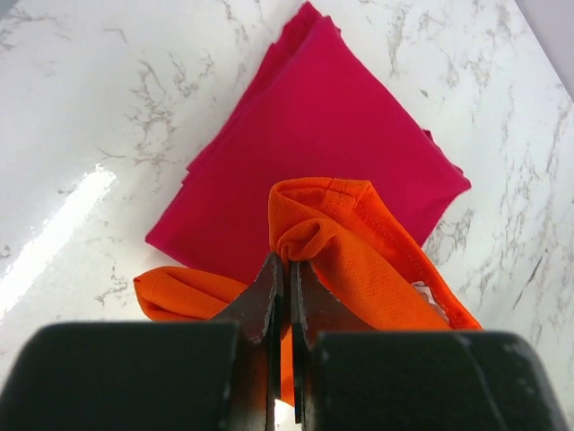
### Give me the depth of the spot at (x=407, y=252). Measure in cm. Round it.
17 cm.

### Give me the depth of the spot at (x=327, y=241). Measure in cm. Round it.
14 cm.

### Give me the depth of the spot at (x=38, y=89). Measure in cm. Round it.
24 cm.

